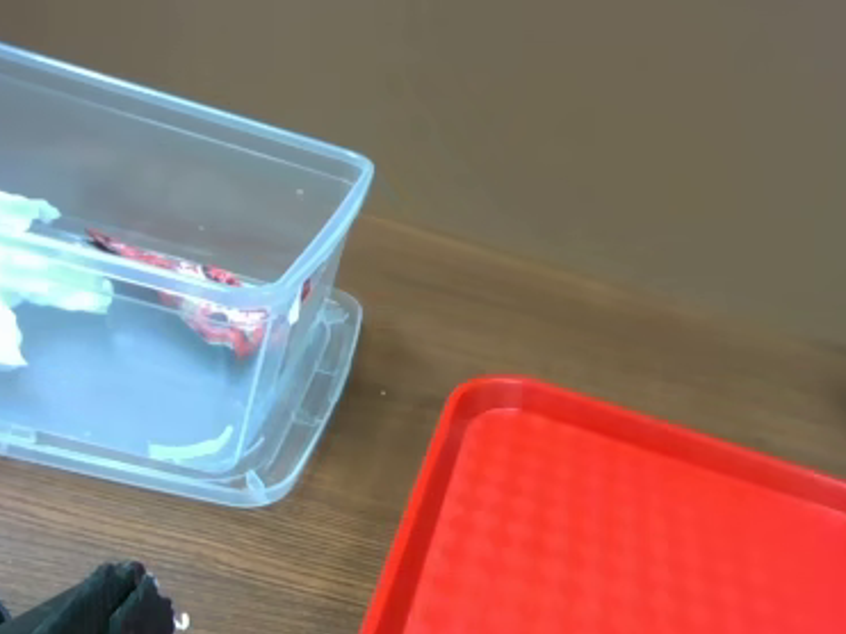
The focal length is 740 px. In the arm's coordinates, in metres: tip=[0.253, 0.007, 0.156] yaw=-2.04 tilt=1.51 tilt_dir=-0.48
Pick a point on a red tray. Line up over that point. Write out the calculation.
Red tray: at (637, 575)
Spot straight below the gripper: below the image
Error right in the image ≈ 0.107 m
Error up in the image ≈ 0.180 m
Image right, in the arm's axes = (cos(yaw), sin(yaw)) = (cos(-2.04), sin(-2.04)) = (-0.452, -0.892)
Image up, in the arm's axes = (-sin(yaw), cos(yaw)) = (0.892, -0.452)
Move = error right × image right + error up × image up = 0.107 × (-0.452, -0.892) + 0.180 × (0.892, -0.452) = (0.112, -0.177) m
New position = tip + move = (0.253, 0.007) + (0.112, -0.177) = (0.365, -0.170) m
Distance to move = √(0.112² + (-0.177)²) = 0.209 m
Lined up to begin with (within 0.02 m)? 0.209 ≥ 0.02, so no
